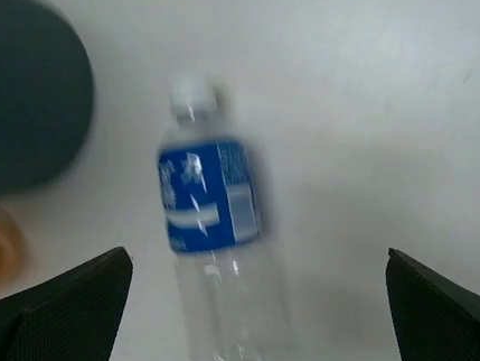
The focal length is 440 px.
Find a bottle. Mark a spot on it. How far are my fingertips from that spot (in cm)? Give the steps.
Where the fingertips would meet: at (256, 258), depth ≈ 14.9 cm
Bottle: at (238, 334), depth ≈ 34.8 cm
Ahead = object depth - fingertip depth = 34.8 - 14.9 = 19.9 cm
Right of the fingertips ≈ -2.3 cm
Down from the fingertips ≈ 8.2 cm
Straight-line distance = sqrt(ahead^2 + right^2 + down^2) = sqrt(19.9^2 + (-2.3)^2 + 8.2^2) = 21.6 cm
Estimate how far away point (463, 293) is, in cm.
10.4
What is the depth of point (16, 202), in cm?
38.3
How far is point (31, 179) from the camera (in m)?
0.333
